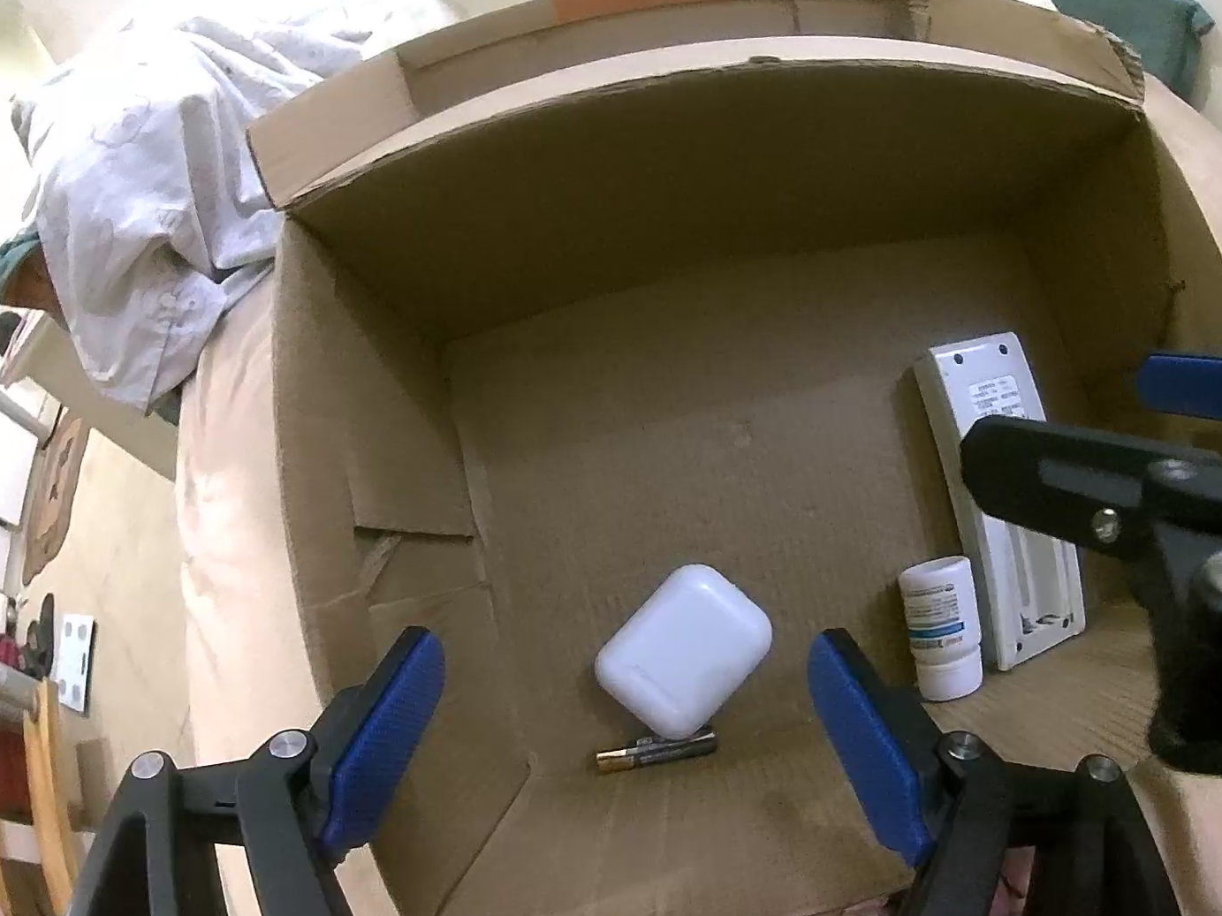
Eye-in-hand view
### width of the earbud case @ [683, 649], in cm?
5.3 centimeters

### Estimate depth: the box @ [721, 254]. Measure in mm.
186 millimeters

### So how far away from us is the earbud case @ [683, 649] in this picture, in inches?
6.6 inches

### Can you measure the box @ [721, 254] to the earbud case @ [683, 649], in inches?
5.5 inches

